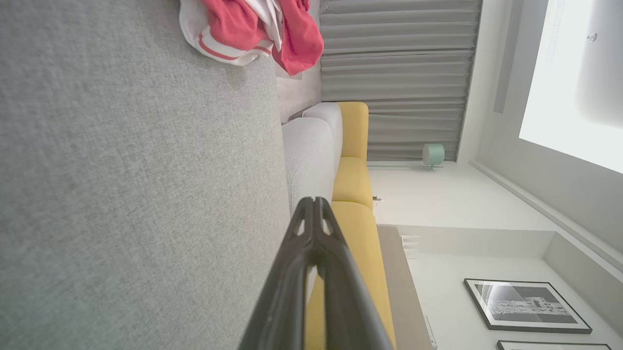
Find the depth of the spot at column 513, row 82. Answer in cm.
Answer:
273.4 cm.
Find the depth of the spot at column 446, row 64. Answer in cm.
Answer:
314.6 cm.
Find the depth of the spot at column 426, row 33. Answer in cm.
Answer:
304.6 cm.
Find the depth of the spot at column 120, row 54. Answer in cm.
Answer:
11.8 cm.
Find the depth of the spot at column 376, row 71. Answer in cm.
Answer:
331.0 cm.
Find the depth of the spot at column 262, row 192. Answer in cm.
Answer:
29.9 cm.
